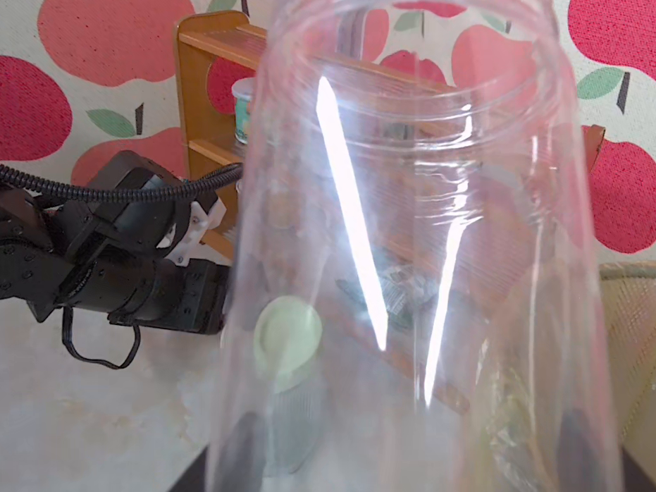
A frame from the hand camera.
The 3D distance between the spot at pixel <654, 145> and the spot at pixel <88, 31> comes to twenty-eight inches.
From where the picture was taken, the spot at pixel <199, 6> is about twenty-eight inches away.
The distance between the lens and the spot at pixel <275, 451> is three inches.
